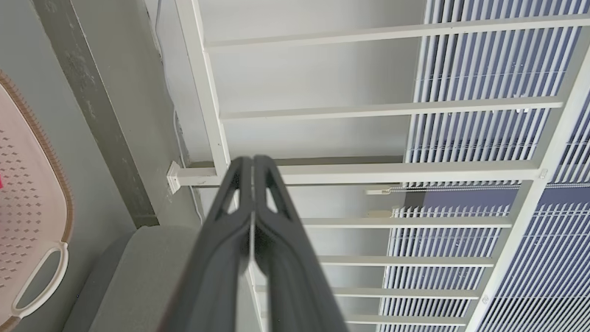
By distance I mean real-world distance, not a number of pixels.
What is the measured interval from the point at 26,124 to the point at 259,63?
72.0 centimetres

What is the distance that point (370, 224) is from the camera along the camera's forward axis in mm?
1122

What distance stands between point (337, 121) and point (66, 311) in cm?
85.0

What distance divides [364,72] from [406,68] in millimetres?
112

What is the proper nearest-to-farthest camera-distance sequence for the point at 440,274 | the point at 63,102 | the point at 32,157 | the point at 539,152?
the point at 32,157
the point at 63,102
the point at 539,152
the point at 440,274

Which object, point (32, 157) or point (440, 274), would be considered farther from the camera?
point (440, 274)

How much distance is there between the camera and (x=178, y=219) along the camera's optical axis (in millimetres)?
1064

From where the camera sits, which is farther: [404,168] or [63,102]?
[404,168]

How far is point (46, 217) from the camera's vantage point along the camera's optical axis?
0.451 metres

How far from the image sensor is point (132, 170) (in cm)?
80.2

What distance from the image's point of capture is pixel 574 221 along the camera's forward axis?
3.984 ft

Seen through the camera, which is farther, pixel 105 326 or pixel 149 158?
pixel 149 158

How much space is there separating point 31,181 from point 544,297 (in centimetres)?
166.3

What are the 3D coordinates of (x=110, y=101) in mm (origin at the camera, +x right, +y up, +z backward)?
(-377, 132, -690)

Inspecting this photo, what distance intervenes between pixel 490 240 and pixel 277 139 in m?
0.726

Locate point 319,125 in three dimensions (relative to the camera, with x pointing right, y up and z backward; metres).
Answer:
(0.071, 0.126, -1.135)

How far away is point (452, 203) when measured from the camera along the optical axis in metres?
1.147

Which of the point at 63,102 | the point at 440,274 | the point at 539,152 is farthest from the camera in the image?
the point at 440,274

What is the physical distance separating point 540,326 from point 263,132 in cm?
133.5

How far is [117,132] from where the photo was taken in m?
0.732

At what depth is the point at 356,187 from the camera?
1241 mm

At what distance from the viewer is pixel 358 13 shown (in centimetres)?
95.4

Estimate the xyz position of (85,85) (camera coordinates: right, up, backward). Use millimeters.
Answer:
(-416, 160, -658)
